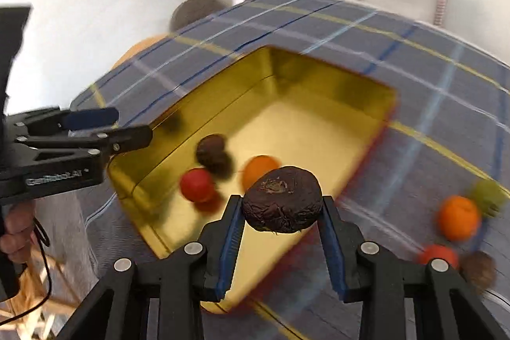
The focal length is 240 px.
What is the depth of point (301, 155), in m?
0.232
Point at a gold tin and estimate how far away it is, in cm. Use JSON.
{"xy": [321, 69], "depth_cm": 25.7}
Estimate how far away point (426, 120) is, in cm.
24.3
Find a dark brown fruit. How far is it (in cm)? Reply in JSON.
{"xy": [211, 150], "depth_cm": 21.5}
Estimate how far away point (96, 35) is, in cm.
112.9
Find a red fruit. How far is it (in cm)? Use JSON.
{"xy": [197, 183], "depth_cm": 19.3}
